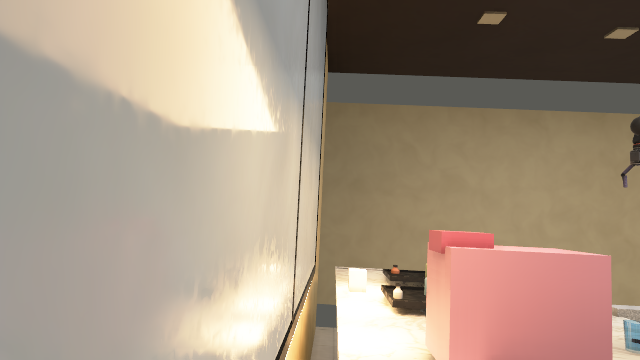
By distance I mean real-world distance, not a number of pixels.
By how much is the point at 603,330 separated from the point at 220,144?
3.655ft

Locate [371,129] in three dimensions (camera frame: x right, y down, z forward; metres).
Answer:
(0.775, -0.760, 6.324)

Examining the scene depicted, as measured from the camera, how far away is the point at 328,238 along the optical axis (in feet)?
20.322

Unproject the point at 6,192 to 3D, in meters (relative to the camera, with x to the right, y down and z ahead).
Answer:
(-0.101, 0.004, 0.135)

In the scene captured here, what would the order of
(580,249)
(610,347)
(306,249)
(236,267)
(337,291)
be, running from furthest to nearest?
(580,249)
(337,291)
(306,249)
(610,347)
(236,267)

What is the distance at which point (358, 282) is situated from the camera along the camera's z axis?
239.9 centimetres

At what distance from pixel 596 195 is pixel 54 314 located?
7.260 metres

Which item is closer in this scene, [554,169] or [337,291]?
[337,291]

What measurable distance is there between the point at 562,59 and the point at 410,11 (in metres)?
1.954

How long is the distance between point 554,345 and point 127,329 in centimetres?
112.4

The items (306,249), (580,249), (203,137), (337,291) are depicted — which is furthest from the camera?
(580,249)

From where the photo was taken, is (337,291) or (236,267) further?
(337,291)

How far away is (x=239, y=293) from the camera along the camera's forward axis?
0.489 m

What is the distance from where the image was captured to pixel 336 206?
6234mm

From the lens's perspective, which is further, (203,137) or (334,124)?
(334,124)

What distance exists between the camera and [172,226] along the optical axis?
0.276 meters

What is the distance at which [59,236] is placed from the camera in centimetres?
16.2

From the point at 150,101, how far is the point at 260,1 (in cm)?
35.1

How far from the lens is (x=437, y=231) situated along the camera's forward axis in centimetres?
118.6

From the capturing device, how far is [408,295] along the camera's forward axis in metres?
2.115

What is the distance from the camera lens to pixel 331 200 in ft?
20.487

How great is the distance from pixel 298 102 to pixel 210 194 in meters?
0.774

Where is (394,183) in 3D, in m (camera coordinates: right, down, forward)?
(1.106, 0.052, 6.238)
